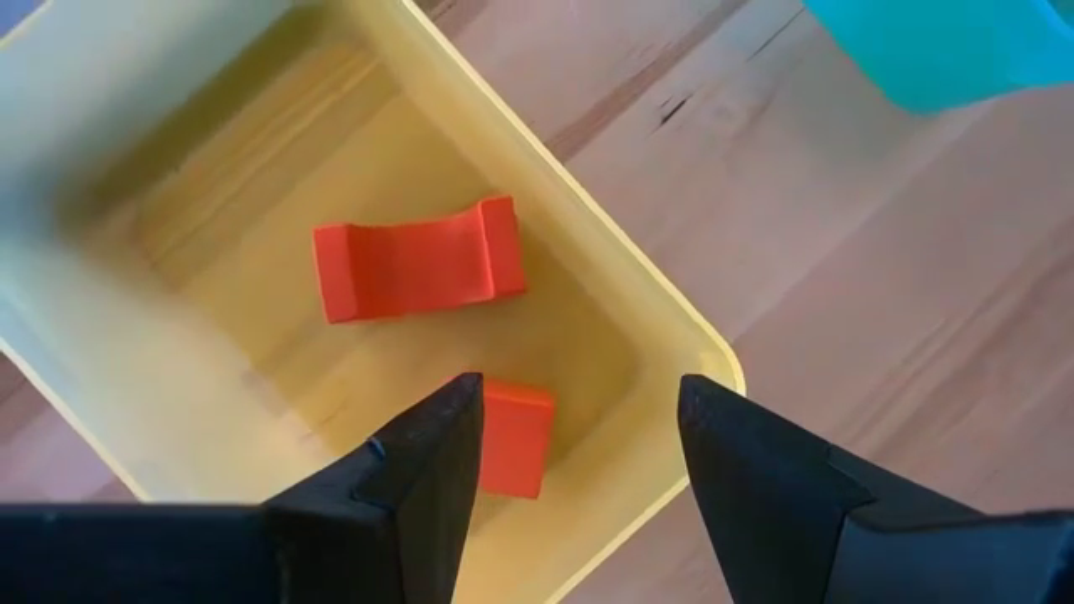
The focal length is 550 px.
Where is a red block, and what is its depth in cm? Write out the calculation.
Location: (423, 267)
Endpoints: (319, 277), (518, 245)
Size in pixels = √((518 - 319)² + (277 - 245)²) = 202 px
Actual size ≈ 6.0 cm
Depth = focal length · actual size / size in pixels = 550 · 6.0 / 202 = 16.3 cm
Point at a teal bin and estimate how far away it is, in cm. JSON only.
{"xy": [948, 52], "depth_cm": 16.1}
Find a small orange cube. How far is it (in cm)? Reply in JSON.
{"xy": [516, 437], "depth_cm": 16.2}
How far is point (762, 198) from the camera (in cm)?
19.5
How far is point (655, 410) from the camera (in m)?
0.19
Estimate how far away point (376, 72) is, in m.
0.19
